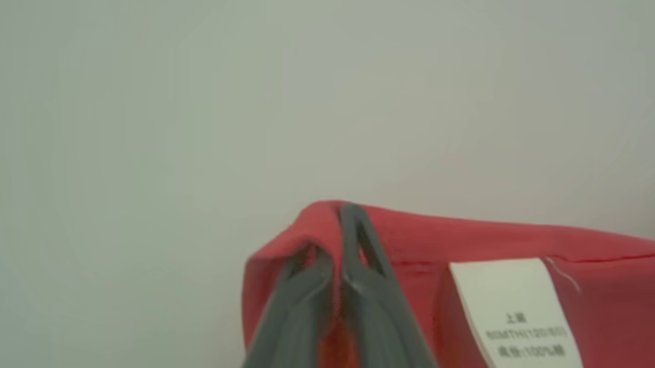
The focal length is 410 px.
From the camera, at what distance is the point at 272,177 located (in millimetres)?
295

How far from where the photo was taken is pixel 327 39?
0.973 ft

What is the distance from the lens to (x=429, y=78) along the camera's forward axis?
1.083 ft

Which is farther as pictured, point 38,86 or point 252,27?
point 252,27

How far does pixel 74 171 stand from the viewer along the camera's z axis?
0.205m

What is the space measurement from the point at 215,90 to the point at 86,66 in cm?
7.6

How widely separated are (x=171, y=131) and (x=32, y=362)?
0.154 metres

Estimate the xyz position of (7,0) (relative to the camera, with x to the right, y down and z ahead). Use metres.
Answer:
(-0.187, -0.108, 0.230)

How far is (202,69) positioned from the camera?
10.41 inches

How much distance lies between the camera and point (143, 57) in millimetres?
249

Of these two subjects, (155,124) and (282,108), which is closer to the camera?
(155,124)

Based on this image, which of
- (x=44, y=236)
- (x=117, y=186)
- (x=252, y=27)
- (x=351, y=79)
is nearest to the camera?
(x=44, y=236)

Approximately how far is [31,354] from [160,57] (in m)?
0.188

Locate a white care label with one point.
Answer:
[517, 321]

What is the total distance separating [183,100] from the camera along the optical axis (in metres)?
0.259

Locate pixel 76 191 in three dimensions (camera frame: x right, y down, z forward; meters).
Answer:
(-0.129, 0.004, 0.203)

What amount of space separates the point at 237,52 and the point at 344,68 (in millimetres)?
80

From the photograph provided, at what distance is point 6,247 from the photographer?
0.191 metres
